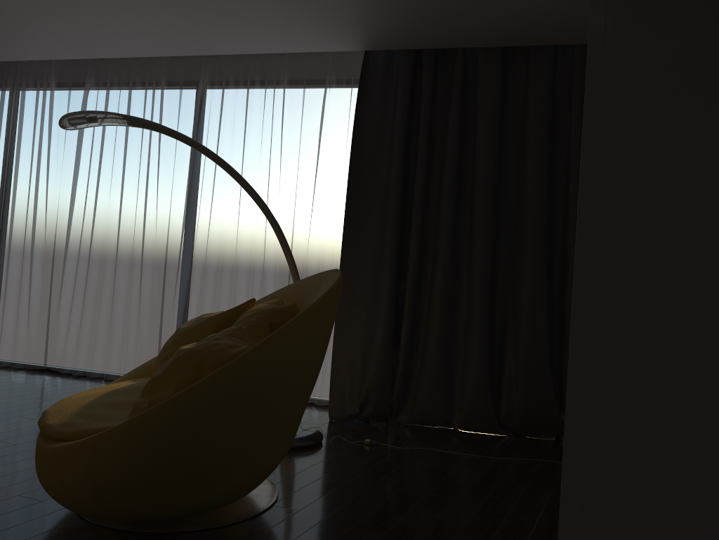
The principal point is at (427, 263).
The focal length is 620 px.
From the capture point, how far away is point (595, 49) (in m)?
0.69

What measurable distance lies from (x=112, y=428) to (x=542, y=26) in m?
3.01

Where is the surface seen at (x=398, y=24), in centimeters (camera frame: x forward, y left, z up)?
(370, 17, 143)

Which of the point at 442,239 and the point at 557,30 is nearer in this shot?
the point at 557,30

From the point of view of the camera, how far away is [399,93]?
13.7 feet

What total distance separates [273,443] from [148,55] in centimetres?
351

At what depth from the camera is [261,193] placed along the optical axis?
4.82 metres

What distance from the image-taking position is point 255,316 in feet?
8.35

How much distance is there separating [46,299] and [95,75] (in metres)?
1.94

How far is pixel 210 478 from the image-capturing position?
205 cm

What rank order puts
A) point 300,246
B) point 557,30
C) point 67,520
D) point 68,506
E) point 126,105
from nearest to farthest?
point 68,506
point 67,520
point 557,30
point 300,246
point 126,105

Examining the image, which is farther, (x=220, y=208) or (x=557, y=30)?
(x=220, y=208)

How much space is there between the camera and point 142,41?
426 cm

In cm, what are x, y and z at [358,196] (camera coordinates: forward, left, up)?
(426, 48, 46)

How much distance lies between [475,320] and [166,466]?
7.83 feet

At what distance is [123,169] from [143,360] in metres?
1.57

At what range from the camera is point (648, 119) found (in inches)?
26.1

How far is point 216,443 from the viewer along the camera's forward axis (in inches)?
78.7

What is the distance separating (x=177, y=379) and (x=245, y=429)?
0.30 meters

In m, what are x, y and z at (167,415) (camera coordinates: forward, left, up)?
(1.89, 0.80, -0.47)

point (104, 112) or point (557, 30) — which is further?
point (557, 30)

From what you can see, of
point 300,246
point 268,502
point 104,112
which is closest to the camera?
point 268,502

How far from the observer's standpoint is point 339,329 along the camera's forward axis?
4.22 meters
